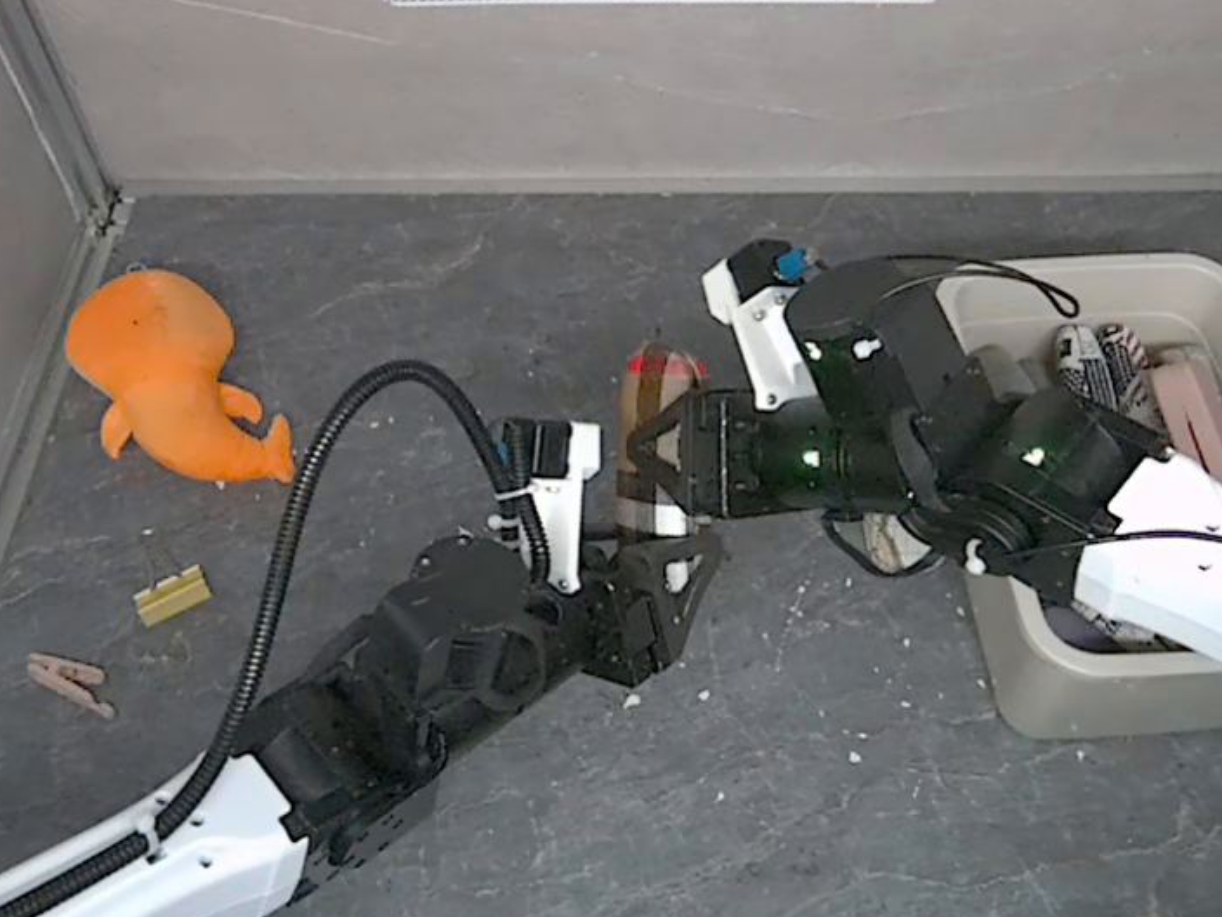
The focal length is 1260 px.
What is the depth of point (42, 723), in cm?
89.6
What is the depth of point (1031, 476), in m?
0.536
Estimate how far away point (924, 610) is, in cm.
95.6
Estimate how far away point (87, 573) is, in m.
0.973
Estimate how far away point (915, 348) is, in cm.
55.6
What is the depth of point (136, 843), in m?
0.504
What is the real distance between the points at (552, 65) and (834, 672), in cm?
58.7
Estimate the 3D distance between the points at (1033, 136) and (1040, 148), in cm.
3.3
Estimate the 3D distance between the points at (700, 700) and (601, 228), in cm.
47.3
